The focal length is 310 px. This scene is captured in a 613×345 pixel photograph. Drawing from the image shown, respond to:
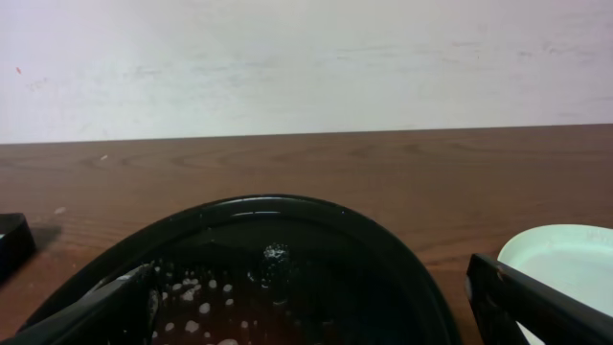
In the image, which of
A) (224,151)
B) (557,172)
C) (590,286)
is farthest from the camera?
(224,151)

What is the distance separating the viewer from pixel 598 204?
36.9cm

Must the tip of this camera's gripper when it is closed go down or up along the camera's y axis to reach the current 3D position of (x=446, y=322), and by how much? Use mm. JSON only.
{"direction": "down", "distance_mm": 82}

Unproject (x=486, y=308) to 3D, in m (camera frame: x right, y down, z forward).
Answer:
(0.051, 0.038, 0.086)

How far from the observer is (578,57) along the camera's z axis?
0.507 metres

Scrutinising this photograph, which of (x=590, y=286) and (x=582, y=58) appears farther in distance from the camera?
(x=582, y=58)

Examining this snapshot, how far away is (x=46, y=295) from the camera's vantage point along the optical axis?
320 millimetres

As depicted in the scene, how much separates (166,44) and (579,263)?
0.670 m

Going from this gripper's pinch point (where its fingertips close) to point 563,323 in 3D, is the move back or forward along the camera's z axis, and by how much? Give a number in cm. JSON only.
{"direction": "back", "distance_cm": 3.4}

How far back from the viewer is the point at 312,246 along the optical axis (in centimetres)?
33.9

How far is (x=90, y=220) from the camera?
0.429 m

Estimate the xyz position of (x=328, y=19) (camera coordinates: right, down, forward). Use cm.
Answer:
(4.1, -25.5, 52.1)

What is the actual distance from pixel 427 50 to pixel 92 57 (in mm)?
630

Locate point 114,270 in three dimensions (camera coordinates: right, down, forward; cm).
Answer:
(-20.5, 10.8, 33.3)

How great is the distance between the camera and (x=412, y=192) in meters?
0.425

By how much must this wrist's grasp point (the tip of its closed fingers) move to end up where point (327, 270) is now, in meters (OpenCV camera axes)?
(0.023, 0.064, 0.214)

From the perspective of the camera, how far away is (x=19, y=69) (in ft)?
2.085

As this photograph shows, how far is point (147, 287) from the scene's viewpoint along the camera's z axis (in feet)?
0.296

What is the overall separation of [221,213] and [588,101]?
641 mm

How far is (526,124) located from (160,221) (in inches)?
24.99

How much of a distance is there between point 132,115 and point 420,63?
58.1cm

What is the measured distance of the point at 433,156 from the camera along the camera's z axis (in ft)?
1.655

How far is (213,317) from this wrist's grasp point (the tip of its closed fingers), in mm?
219

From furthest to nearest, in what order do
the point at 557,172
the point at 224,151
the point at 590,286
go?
the point at 224,151
the point at 557,172
the point at 590,286

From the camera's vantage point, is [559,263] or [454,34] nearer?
[559,263]

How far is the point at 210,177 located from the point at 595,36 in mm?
654

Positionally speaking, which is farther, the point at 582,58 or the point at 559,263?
the point at 582,58
